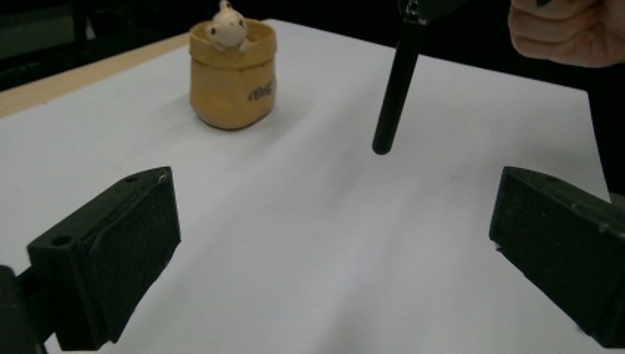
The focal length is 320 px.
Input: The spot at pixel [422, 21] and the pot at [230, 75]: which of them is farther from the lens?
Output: Probably the pot at [230, 75].
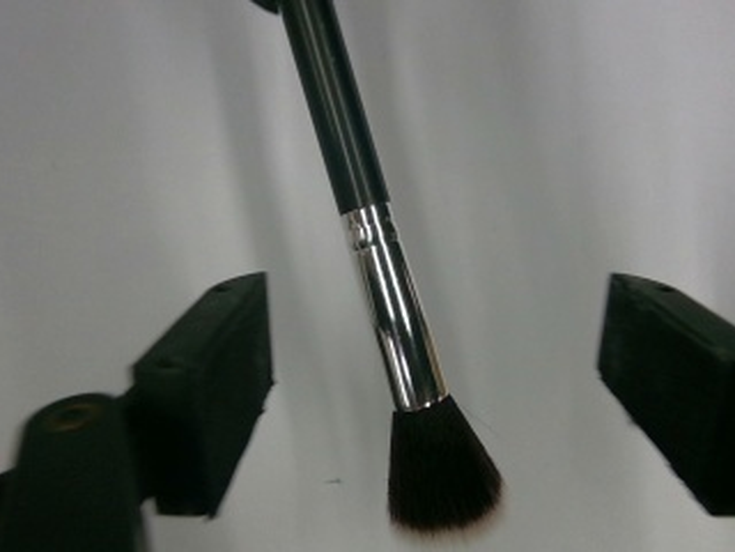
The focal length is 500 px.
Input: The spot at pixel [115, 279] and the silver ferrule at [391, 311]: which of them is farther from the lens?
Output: Probably the spot at pixel [115, 279].
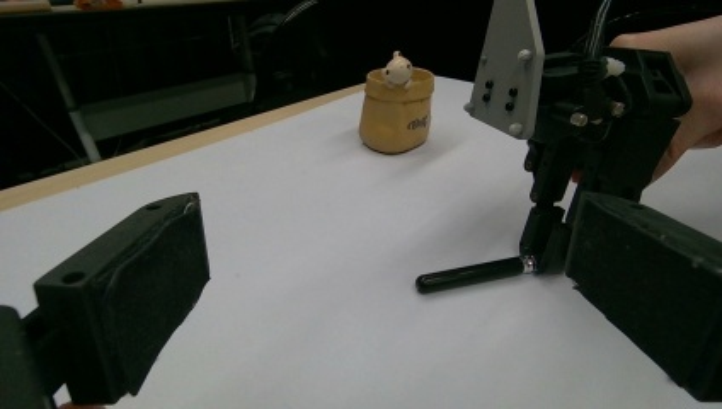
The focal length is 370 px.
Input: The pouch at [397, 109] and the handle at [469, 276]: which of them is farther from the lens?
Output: Probably the pouch.
